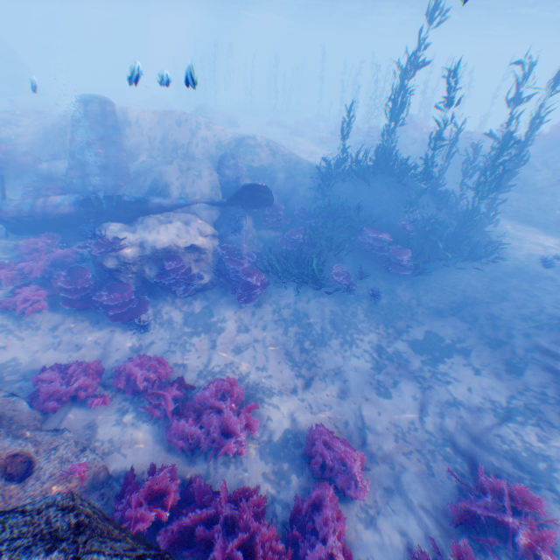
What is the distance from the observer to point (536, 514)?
16.4ft

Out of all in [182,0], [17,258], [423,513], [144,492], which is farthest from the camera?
[182,0]

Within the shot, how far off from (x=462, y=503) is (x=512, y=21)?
52.4m

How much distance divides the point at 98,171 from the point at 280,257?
9.31 metres

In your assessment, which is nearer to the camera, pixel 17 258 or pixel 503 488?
pixel 503 488

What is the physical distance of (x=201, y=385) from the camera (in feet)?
25.4

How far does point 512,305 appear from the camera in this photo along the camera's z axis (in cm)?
900

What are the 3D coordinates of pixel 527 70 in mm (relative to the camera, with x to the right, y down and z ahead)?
(8669, -7350, 9820)

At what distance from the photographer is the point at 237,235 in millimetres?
11609

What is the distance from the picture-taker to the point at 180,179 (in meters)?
11.7

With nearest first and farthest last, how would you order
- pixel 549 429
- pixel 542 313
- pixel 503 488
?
pixel 503 488, pixel 549 429, pixel 542 313

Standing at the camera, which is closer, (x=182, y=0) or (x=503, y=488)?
(x=503, y=488)

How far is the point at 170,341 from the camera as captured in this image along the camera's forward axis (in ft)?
30.1

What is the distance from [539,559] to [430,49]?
3699 inches

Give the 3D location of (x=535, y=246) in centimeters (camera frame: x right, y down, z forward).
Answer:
(1163, -154, 1277)

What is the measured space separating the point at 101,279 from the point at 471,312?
12.8 metres

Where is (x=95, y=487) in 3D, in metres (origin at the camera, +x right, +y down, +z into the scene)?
(-3.32, 3.74, 5.04)

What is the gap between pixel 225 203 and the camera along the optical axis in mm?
11820

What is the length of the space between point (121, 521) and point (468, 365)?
8472mm

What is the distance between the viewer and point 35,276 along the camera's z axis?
31.3 feet

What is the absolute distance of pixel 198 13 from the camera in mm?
50906

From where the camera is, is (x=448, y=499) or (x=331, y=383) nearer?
(x=448, y=499)

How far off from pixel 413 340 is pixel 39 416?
979cm
